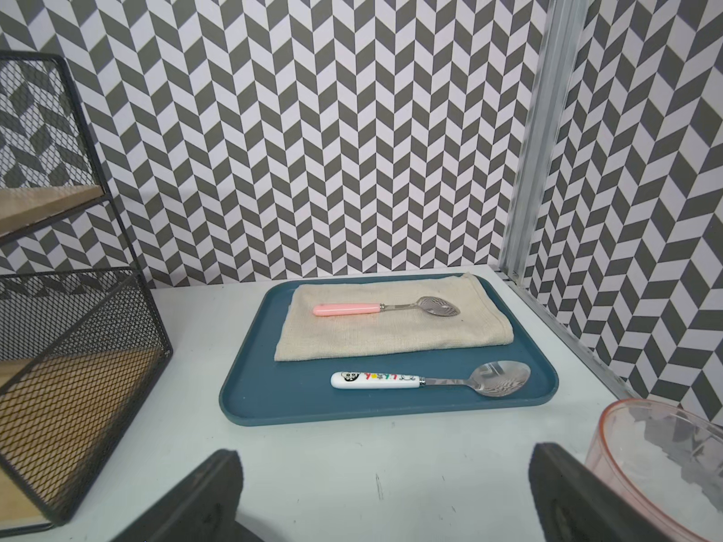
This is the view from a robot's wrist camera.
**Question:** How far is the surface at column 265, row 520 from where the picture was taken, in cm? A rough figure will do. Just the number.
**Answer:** 20

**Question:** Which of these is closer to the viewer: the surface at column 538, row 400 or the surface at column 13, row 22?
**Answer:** surface at column 538, row 400

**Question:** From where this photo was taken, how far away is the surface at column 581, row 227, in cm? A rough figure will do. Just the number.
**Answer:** 42

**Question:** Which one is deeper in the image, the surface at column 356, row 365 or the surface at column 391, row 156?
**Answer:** surface at column 391, row 156

